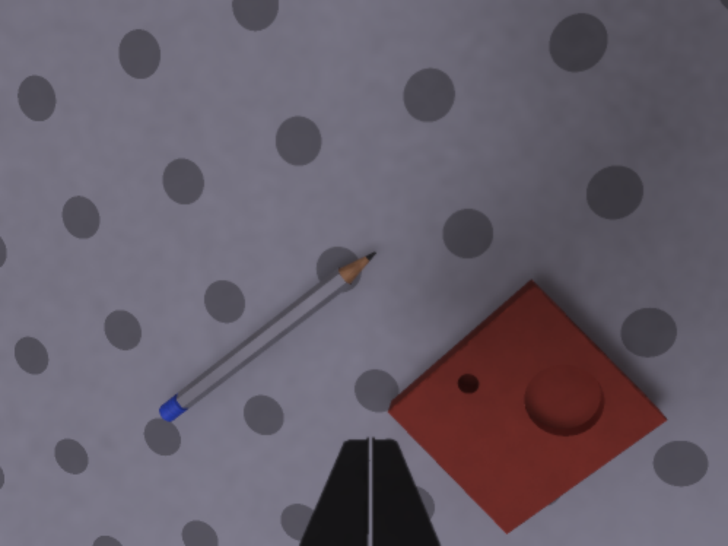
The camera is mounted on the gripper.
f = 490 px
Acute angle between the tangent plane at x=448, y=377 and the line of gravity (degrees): 90
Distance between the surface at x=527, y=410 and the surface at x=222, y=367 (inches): 4
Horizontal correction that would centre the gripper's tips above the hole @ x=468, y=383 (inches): 1
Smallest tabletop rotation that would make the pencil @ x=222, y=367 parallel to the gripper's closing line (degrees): 38
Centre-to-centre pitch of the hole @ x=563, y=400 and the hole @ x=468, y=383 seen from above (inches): 1
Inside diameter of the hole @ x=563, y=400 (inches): 1
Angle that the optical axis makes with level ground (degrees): 74
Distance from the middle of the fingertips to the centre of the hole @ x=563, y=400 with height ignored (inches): 2
